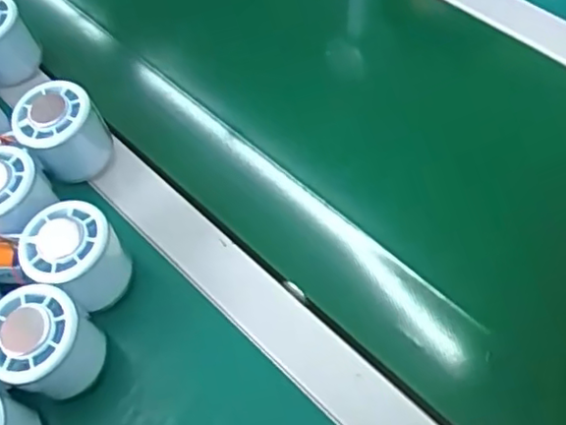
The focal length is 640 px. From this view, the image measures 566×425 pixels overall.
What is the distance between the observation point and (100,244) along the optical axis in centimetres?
40.2

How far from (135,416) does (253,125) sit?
1.185m

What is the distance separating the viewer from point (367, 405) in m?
0.398

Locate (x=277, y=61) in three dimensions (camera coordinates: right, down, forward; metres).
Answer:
(-0.013, -0.345, 1.443)

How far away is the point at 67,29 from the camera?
1510 millimetres

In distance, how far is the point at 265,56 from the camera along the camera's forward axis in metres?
1.435

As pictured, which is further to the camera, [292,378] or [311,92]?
[311,92]

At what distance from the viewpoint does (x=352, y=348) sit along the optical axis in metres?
0.420

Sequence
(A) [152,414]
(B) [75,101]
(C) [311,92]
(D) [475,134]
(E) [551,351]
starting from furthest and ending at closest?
(C) [311,92], (D) [475,134], (E) [551,351], (B) [75,101], (A) [152,414]

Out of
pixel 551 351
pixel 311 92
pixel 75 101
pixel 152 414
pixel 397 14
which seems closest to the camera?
pixel 152 414

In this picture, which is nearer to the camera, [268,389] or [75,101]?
[268,389]

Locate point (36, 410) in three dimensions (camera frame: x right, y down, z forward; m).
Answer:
(-0.152, 0.122, 0.397)

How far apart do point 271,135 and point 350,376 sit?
3.760ft

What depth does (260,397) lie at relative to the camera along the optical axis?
40.7cm

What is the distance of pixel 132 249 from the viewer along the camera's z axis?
455mm

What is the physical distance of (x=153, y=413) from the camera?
1.327 feet

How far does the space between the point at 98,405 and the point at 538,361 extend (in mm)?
592

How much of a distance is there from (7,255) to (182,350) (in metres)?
0.135

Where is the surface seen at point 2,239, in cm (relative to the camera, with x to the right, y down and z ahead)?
(-18.8, 1.8, 42.4)

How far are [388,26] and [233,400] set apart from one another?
452 mm

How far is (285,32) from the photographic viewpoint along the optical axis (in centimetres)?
141.7

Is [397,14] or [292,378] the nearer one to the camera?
[292,378]

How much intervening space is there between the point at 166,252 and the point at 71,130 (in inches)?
4.33
